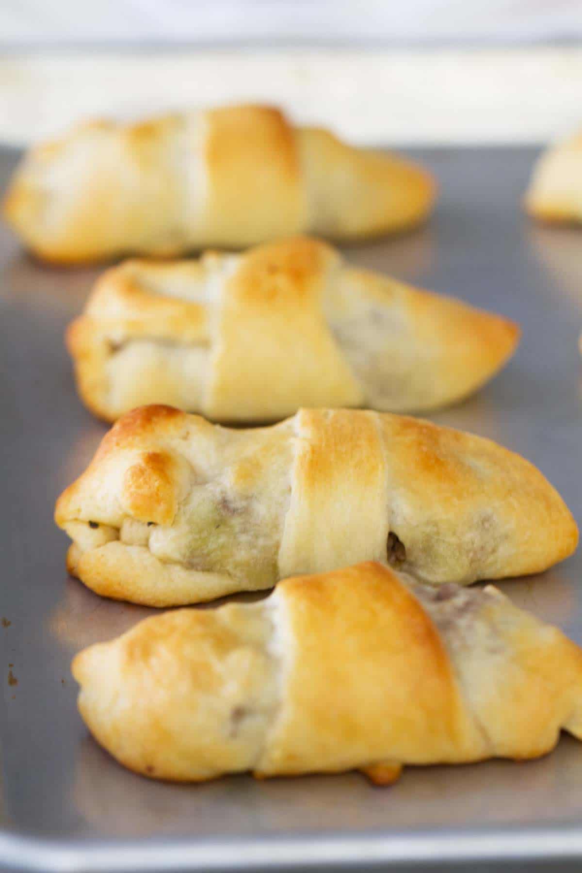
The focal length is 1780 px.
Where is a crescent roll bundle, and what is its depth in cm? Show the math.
Pixel: (277, 336)
Edge pixels: (67, 332), (514, 340)
Size in pixels = sqrt((514 - 67)**2 + (340 - 332)**2) = 447 px
Physical size ~ 11.3 cm
Distance from the camera = focal length * physical size / size in pixels = 1780 * 11.3 / 447 = 45.0 cm
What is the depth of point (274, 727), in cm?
33.0
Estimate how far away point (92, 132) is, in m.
0.554
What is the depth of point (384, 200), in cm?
55.8
